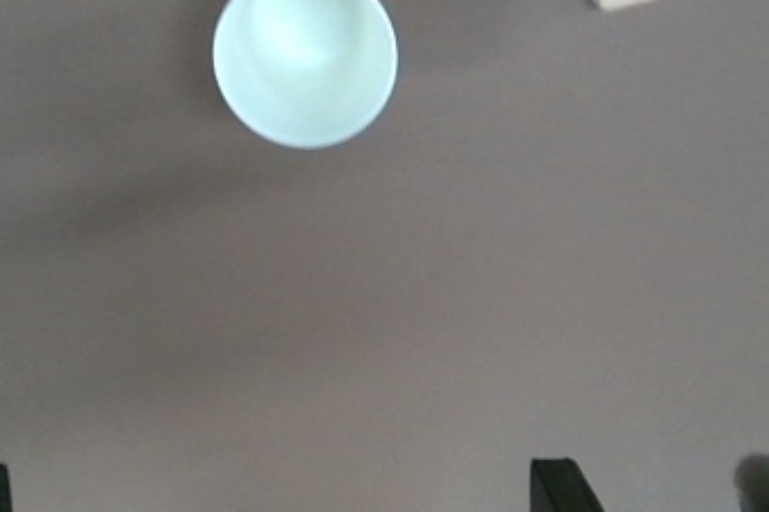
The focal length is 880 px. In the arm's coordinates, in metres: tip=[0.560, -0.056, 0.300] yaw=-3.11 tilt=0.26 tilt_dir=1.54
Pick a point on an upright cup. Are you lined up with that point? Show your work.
Upright cup: pixel (306, 53)
Spot straight below the gripper: (308, 56)
Error right in the image ≈ -0.001 m
Error up in the image ≈ 0.000 m
Image right, in the arm's axes = (cos(yaw), sin(yaw)) = (cos(-3.11), sin(-3.11)) = (-1.000, -0.032)
Image up, in the arm's axes = (-sin(yaw), cos(yaw)) = (0.032, -1.000)
Move = error right × image right + error up × image up = -0.001 × (-1.000, -0.032) + 0.000 × (0.032, -1.000) = (0.001, 0.000) m
New position = tip + move = (0.560, -0.056) + (0.001, 0.000) = (0.561, -0.056) m
Length of the move = √(0.001² + 0.000²) = 0.001 m
Lined up (within 0.02 m)? 0.001 < 0.02, so yes
